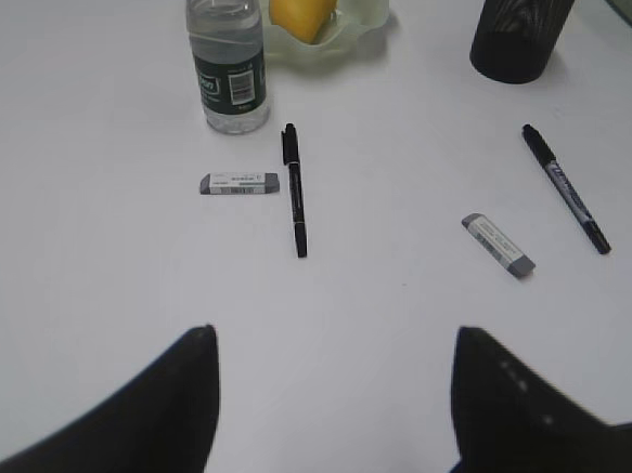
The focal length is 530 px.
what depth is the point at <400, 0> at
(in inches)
Maybe 24.5 inches.

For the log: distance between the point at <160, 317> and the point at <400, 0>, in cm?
Close to 46.4 centimetres.

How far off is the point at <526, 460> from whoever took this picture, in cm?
I'd estimate 8.1 centimetres.

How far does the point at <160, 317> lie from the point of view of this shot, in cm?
The camera is 37.9 centimetres from the point at <160, 317>.

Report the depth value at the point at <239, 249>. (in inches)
About 16.3 inches from the camera.

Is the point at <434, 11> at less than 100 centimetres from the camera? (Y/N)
Y

